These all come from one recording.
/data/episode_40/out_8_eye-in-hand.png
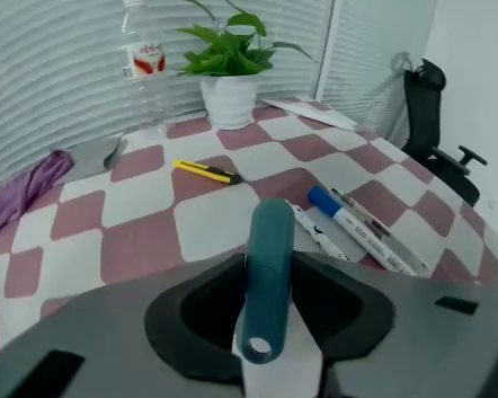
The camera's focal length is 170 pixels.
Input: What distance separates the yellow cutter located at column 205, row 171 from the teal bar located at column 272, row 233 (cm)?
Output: About 13.1 cm apart.
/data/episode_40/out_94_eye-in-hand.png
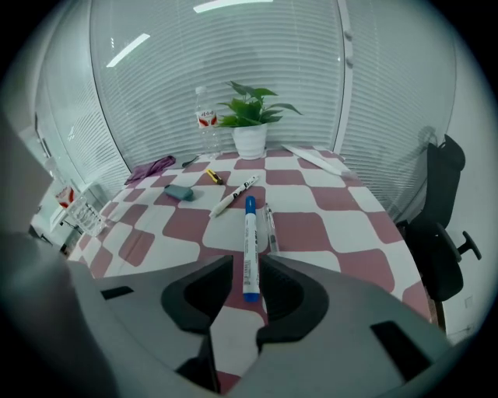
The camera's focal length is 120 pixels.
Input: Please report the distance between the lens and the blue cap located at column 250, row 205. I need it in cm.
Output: 18.1 cm.
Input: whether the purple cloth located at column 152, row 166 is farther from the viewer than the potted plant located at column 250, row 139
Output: yes
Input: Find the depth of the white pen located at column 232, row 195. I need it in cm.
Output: The depth is 21.2 cm.
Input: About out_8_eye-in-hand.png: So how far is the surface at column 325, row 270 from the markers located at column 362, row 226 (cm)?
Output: The distance is about 10.6 cm.
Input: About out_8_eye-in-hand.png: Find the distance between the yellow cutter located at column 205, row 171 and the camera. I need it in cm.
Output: Around 20.9 cm.
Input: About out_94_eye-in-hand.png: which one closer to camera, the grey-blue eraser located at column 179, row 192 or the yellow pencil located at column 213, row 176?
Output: I'd say the grey-blue eraser.
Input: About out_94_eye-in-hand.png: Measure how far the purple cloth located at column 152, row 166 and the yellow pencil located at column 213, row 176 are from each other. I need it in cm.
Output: Looks like 30.7 cm.
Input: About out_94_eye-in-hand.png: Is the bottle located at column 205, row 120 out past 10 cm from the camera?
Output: yes
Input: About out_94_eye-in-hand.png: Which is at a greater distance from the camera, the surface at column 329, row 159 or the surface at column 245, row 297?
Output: The surface at column 329, row 159 is farther.
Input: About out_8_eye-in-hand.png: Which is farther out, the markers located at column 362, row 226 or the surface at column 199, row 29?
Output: The surface at column 199, row 29 sits farther back.
